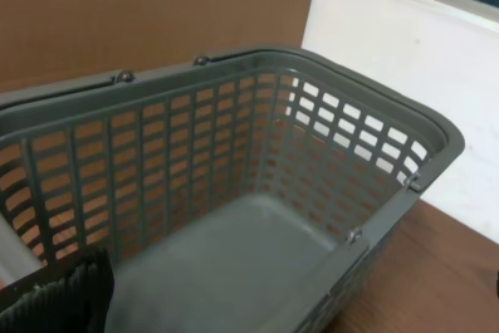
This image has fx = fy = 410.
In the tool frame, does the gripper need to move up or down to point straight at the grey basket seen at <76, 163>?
down
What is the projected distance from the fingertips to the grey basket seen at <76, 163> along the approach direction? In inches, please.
10.1
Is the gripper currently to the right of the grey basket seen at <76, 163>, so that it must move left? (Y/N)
Y
